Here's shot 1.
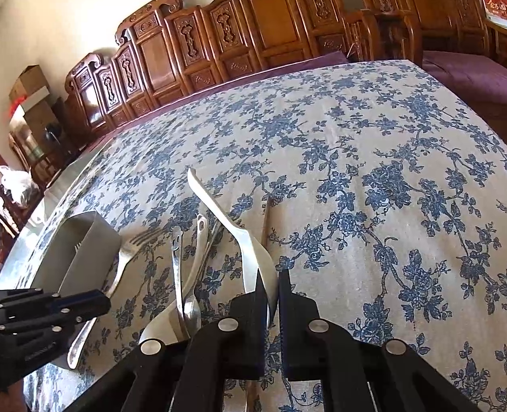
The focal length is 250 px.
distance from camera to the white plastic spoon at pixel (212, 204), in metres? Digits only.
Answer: 0.171
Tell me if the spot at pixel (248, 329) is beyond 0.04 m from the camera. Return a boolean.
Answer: True
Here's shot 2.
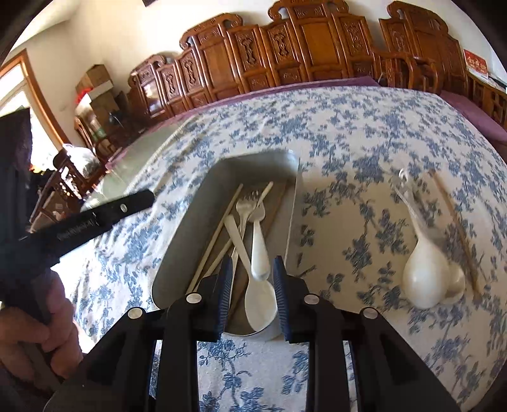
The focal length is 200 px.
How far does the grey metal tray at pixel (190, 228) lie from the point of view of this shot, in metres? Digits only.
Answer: 0.216
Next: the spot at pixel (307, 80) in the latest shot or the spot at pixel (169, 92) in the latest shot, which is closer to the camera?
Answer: spot at pixel (307, 80) in the latest shot
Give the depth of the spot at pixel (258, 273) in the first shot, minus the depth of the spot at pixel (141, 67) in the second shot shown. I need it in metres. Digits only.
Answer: -1.046
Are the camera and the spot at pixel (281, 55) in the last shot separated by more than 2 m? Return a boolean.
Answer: False
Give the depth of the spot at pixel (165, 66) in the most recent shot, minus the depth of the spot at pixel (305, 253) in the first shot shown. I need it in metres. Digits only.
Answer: 0.948
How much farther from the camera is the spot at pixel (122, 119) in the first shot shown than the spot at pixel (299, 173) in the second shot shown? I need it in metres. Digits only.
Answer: 1.281
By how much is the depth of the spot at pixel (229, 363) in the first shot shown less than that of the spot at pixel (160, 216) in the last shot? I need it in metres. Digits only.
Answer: 0.256
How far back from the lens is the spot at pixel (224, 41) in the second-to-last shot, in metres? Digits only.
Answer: 1.079
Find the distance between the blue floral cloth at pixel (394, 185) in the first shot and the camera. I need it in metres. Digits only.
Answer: 0.212
